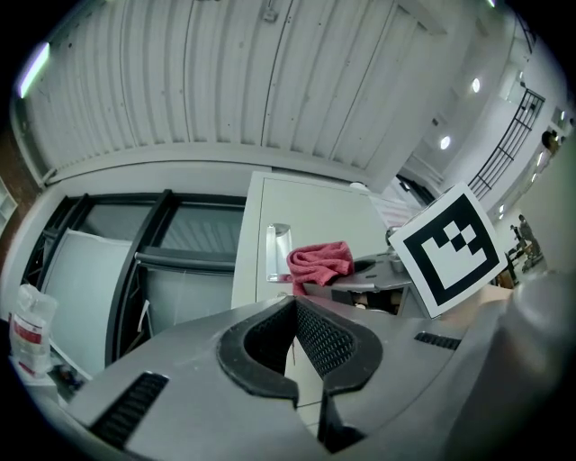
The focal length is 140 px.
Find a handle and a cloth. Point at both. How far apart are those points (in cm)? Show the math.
Handle: at (277, 252), depth: about 21.3 cm
Cloth: at (319, 262), depth: about 14.1 cm
Difference in the image plane: about 5.2 cm
Depth difference = 21.3 - 14.1 = 7.2 cm
Straight-line distance = sqrt(difference in the image plane^2 + depth difference^2) = sqrt(5.2^2 + 7.2^2) = 8.9 cm
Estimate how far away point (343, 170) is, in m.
1.30
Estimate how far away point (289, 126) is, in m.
1.07
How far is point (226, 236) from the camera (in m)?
1.15
